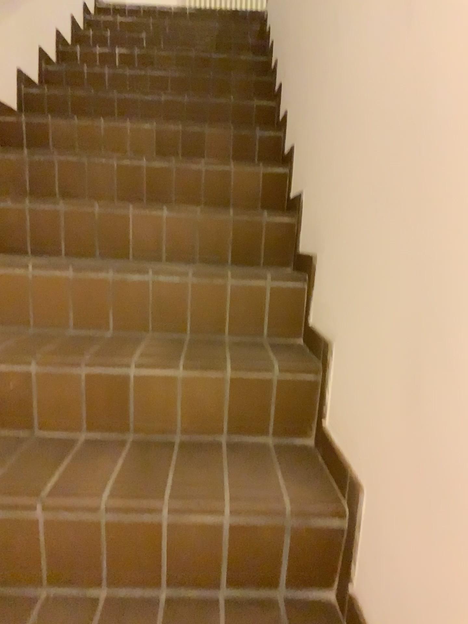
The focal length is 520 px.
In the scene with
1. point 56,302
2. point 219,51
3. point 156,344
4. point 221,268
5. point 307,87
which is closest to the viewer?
point 156,344

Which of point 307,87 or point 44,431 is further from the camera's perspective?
point 307,87

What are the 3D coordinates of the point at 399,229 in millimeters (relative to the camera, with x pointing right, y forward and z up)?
(241, 753, 110)

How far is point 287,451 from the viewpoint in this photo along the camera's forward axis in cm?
111

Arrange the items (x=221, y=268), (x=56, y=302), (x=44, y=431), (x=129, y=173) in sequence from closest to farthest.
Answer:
(x=44, y=431) < (x=56, y=302) < (x=221, y=268) < (x=129, y=173)

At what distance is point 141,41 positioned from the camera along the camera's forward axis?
3049 millimetres

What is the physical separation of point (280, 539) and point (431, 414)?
1.44ft

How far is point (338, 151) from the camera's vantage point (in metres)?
1.18

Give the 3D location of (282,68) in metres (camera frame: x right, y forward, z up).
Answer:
(0.22, 2.32, 1.05)

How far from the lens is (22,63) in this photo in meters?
2.42

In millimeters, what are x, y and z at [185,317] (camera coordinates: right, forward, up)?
(-129, 1406, -32)

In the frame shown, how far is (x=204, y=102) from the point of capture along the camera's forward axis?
239 cm

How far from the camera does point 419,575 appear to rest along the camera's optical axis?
0.62m

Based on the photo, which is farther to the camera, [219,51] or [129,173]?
[219,51]

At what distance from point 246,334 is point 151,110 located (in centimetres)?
135

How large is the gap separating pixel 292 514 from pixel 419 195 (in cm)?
60

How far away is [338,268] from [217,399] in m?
0.39

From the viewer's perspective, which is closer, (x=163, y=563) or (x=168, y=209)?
(x=163, y=563)

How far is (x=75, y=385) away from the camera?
1.14 m

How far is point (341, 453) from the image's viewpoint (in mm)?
989

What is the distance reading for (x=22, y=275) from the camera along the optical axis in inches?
55.0

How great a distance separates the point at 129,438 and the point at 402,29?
920 millimetres

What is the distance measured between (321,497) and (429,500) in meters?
0.37
